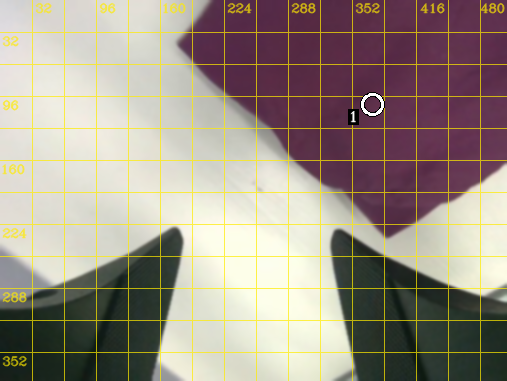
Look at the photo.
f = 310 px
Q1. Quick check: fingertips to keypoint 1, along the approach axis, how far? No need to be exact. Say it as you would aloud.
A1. eighty-nine millimetres

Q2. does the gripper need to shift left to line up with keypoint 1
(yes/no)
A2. no

